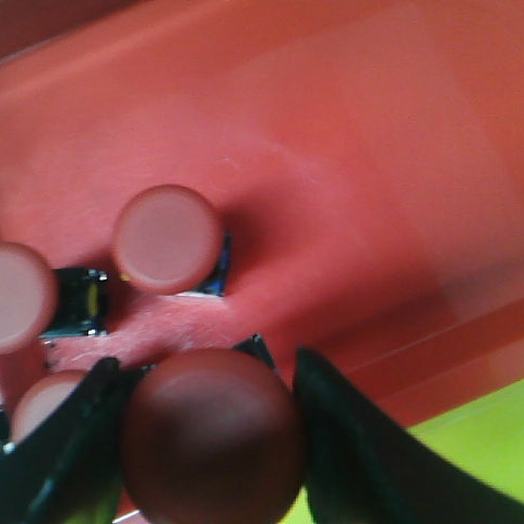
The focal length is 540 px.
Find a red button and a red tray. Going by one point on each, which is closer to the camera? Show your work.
Red button: at (167, 242), depth ≈ 18.2 cm
Red tray: at (368, 141), depth ≈ 26.0 cm
Depths: 18.2 < 26.0
Closer to the camera: red button
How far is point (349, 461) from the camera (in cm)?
7.6
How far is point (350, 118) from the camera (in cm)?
26.3
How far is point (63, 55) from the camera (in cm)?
28.4
